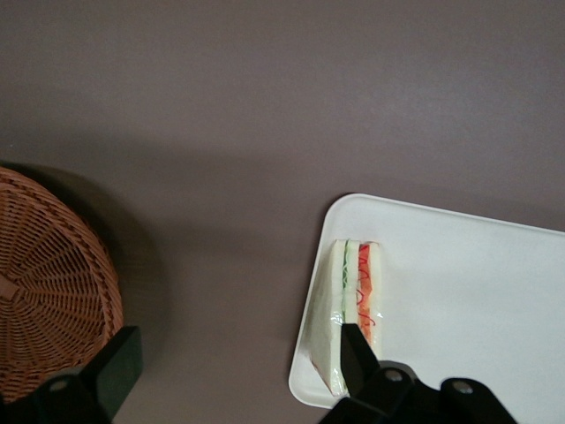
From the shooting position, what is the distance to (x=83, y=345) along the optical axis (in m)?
0.394

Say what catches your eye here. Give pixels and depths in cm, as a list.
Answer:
- sandwich (357,299): 33.4 cm
- cream tray (468,292): 38.2 cm
- reddish-brown basket (54,283): 37.3 cm

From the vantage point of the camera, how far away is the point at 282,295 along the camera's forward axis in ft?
1.280

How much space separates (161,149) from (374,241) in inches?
9.61

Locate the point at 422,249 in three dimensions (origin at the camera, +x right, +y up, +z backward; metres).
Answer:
(0.149, -0.036, -0.370)

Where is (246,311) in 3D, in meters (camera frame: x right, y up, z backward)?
(-0.044, -0.110, -0.396)

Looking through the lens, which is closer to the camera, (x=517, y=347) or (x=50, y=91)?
(x=50, y=91)

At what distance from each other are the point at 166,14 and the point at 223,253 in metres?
0.242

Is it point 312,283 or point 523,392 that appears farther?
point 523,392

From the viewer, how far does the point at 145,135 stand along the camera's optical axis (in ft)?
1.139

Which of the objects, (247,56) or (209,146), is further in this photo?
(209,146)

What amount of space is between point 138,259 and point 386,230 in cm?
27.5

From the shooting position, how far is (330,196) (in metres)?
0.360

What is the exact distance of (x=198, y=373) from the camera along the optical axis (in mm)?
419

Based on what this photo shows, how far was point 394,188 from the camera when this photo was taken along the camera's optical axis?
1.166 feet

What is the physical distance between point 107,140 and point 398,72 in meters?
0.298

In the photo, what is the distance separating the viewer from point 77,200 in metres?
0.366

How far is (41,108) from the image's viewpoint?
1.124ft
